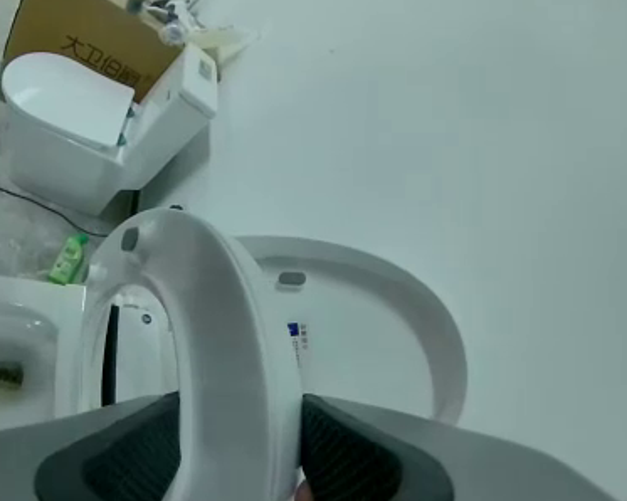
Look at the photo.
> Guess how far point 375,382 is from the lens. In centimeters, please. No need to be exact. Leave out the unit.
29
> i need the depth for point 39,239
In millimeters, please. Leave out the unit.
600
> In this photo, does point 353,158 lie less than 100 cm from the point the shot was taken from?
Yes.
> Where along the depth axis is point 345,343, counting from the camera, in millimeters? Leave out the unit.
318
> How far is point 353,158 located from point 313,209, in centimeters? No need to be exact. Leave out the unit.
12
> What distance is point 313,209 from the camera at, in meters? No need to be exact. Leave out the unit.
0.49
